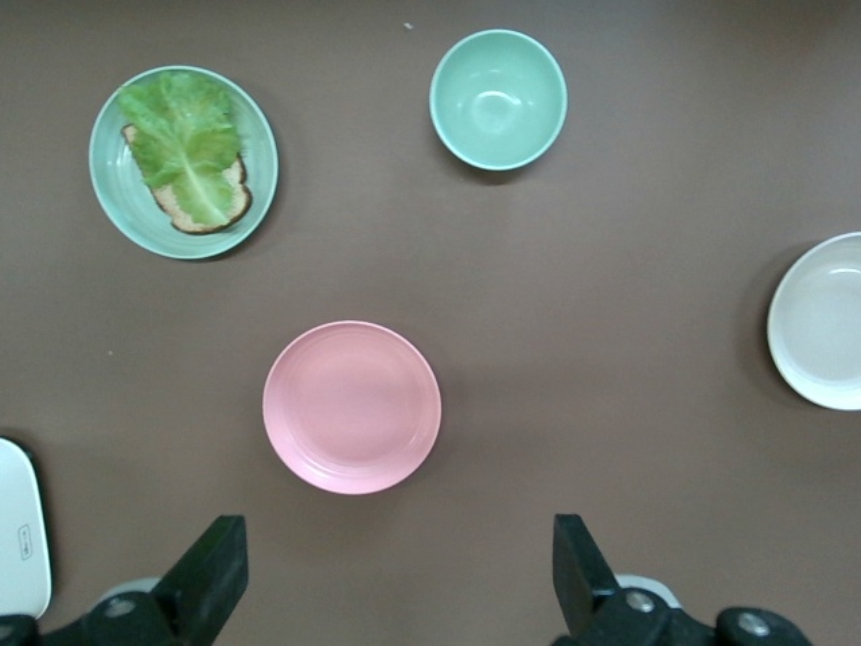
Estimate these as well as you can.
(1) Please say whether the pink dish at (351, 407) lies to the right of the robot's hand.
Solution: nope
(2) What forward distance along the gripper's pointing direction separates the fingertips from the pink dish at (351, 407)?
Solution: 17.1 inches
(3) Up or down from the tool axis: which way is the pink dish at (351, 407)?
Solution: down
